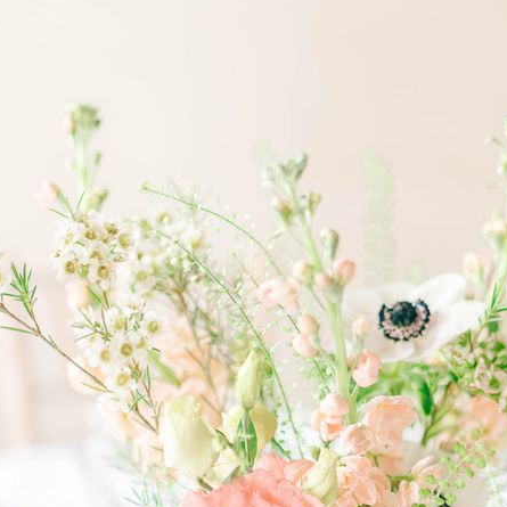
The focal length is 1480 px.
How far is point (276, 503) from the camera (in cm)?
72.0
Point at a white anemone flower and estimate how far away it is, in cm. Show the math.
Position in the image: (415, 316)
Edges: (349, 319), (483, 309)
Span in the image = √((483 − 349)² + (319 − 309)²) = 134 px
Actual span ≈ 7.2 cm
Depth = focal length × actual span / span in the image = 1480 × 7.2 / 134 = 79.5 cm
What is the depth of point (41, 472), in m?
1.431
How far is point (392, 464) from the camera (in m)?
0.799
